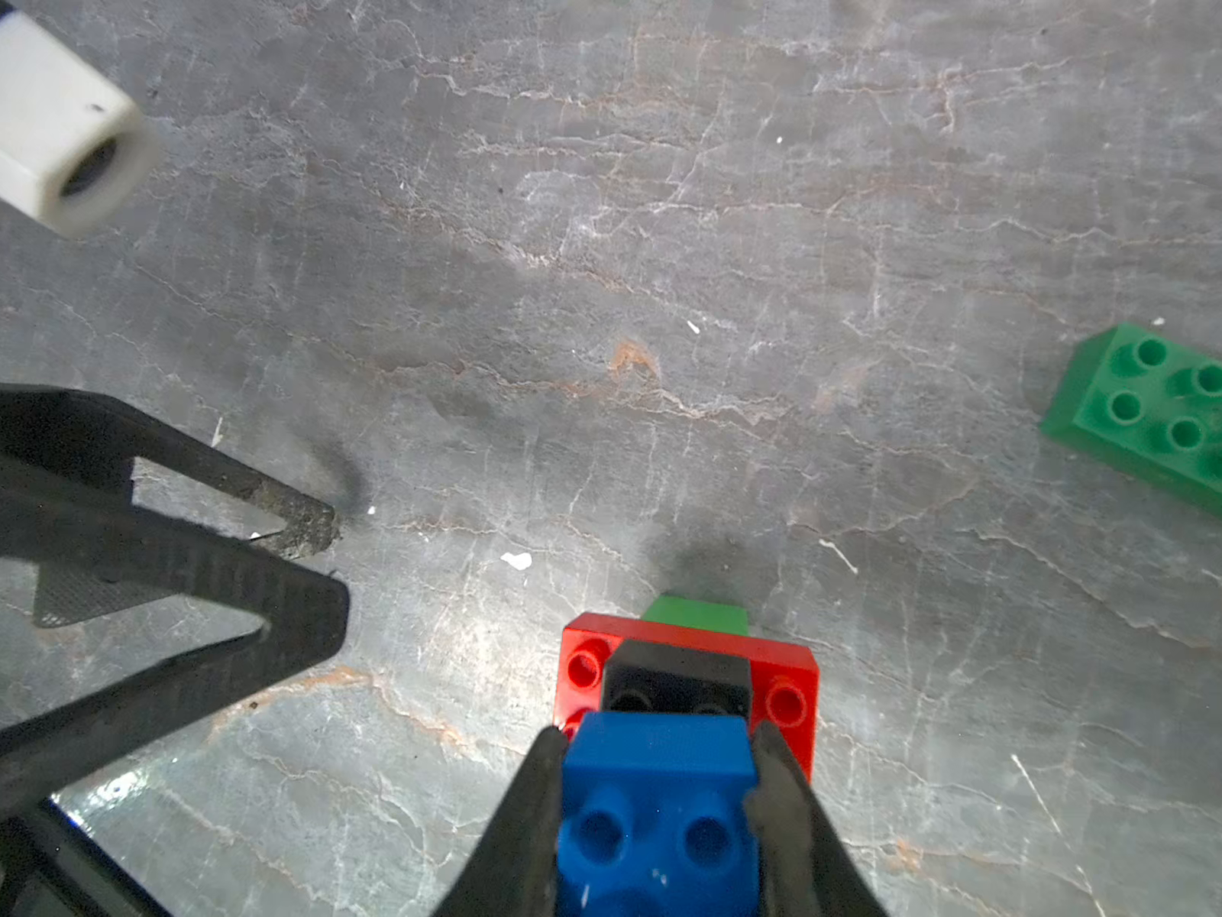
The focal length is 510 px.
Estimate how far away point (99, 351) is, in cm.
23.3
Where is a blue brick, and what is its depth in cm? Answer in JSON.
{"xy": [658, 848], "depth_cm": 7.6}
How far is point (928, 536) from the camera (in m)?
0.172
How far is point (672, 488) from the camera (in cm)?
18.7
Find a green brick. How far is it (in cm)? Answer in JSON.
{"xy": [699, 613], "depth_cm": 16.4}
